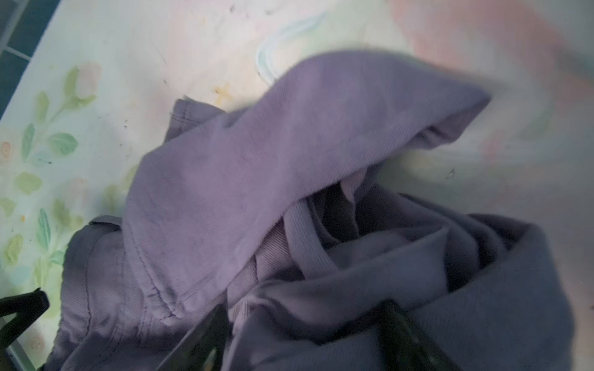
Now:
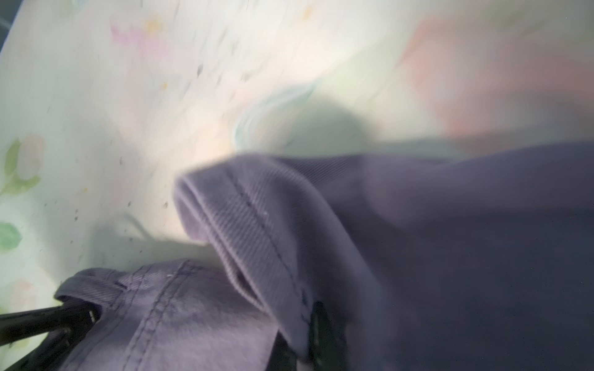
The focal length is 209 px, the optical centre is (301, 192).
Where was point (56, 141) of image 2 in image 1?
[110, 66]
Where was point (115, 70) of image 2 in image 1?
[161, 9]
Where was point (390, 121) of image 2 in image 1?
[375, 43]
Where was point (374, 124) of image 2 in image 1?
[364, 46]
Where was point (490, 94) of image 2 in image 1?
[447, 22]
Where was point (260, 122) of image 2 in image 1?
[278, 47]
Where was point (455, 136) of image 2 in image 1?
[420, 53]
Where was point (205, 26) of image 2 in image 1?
out of view
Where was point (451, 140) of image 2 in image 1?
[418, 56]
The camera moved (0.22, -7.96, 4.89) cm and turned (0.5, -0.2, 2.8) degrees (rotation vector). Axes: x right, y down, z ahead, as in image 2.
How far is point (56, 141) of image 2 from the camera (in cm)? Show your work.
Match in image 1: (110, 66)
Lens distortion: small, but non-square pixels can throw off triangulation
Depth ~ 19.9 cm
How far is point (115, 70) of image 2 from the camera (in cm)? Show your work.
Match in image 1: (161, 9)
Lens distortion: small, but non-square pixels can throw off triangulation
Depth ~ 18.7 cm
